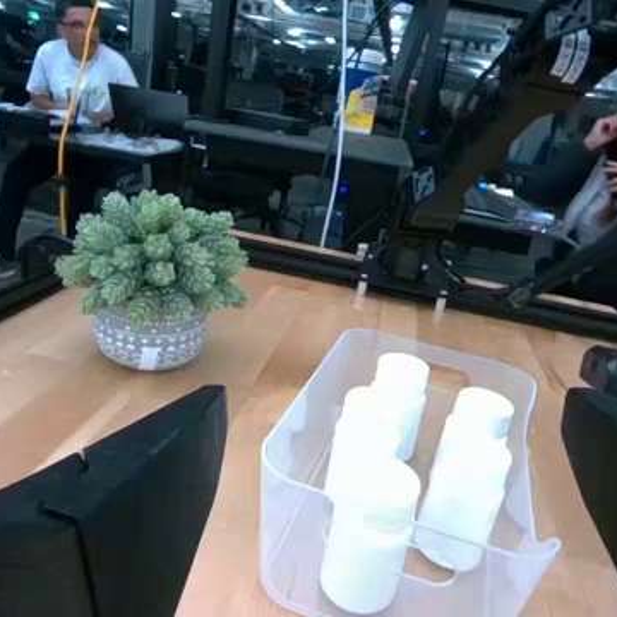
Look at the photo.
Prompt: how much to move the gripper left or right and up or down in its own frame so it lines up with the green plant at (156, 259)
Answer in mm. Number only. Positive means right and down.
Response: [-138, 48]

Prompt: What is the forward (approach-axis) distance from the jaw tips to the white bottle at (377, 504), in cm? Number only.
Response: 10.8

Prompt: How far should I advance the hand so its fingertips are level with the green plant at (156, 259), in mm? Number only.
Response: 305

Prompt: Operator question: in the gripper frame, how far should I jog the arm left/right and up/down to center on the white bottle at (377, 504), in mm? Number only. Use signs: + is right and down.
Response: [12, 110]

